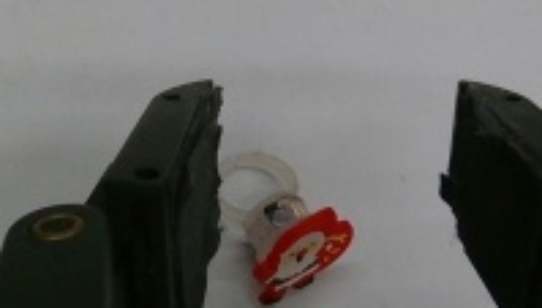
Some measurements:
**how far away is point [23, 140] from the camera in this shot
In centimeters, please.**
13.4

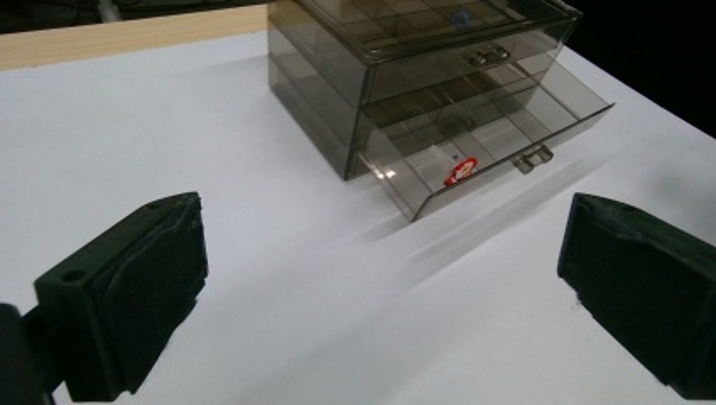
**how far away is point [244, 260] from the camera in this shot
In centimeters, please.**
23.5

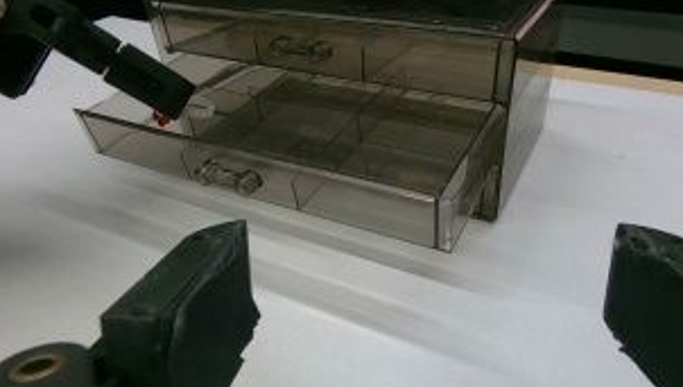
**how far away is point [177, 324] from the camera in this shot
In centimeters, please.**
6.6

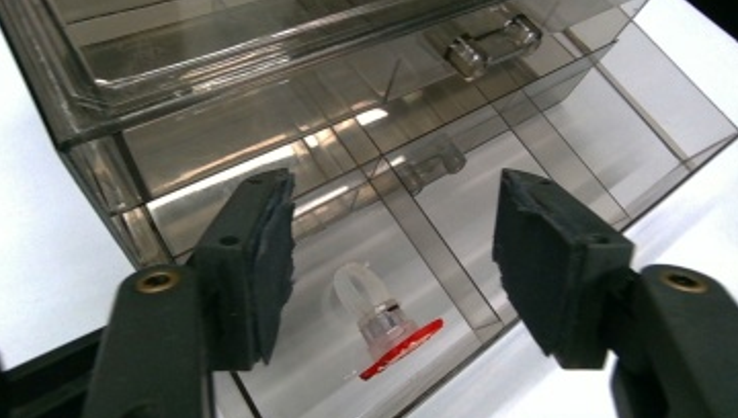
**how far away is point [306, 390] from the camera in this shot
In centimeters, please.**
15.9

